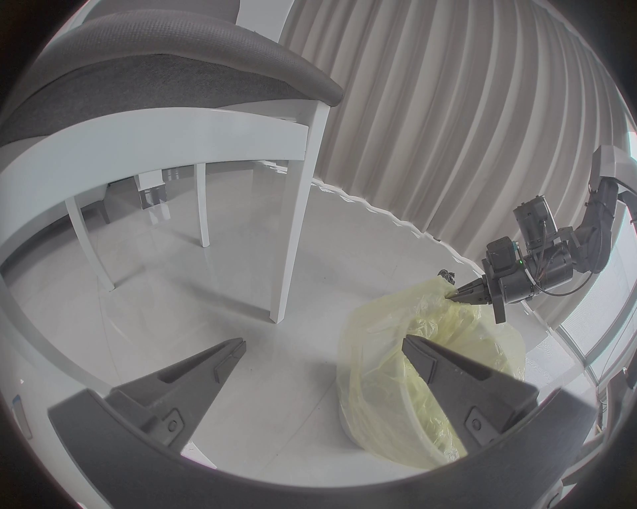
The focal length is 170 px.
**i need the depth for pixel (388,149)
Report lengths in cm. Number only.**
106.4

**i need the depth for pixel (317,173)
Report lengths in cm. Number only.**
149.1

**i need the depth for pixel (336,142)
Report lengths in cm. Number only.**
122.6

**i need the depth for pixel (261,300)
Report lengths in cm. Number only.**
43.9

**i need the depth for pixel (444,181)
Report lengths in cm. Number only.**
93.2

